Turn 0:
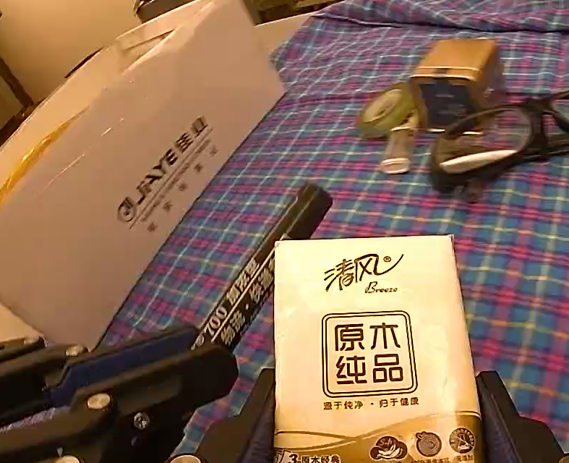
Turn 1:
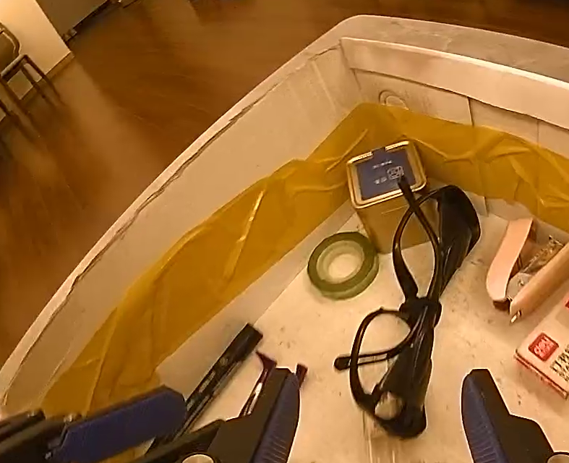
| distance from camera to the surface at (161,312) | 25.3 cm |
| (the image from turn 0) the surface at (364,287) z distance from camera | 11.7 cm |
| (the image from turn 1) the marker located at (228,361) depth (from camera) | 28.1 cm |
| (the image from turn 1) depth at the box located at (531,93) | 16.8 cm |
